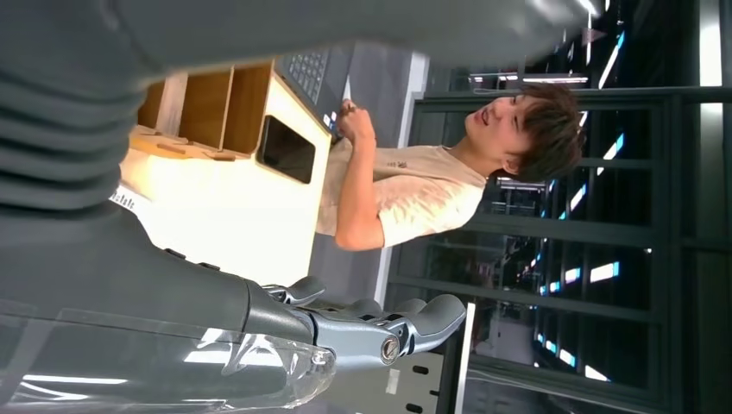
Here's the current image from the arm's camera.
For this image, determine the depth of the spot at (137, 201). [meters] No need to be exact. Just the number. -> 0.36
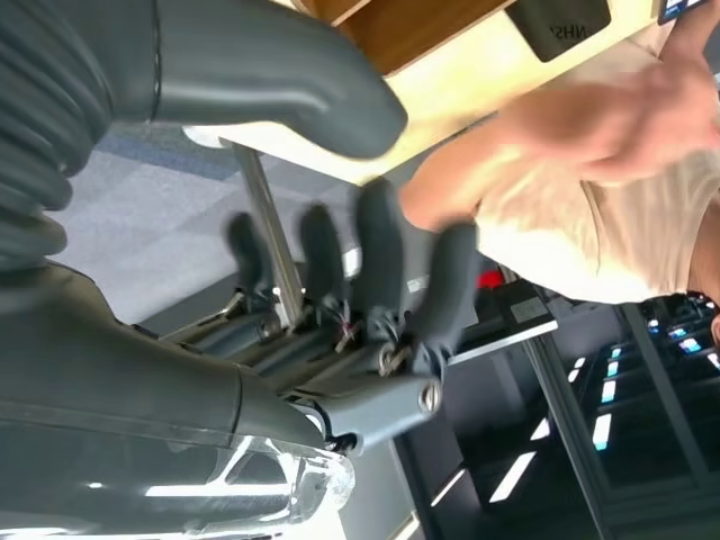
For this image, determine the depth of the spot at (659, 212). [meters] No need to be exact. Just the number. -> 0.58
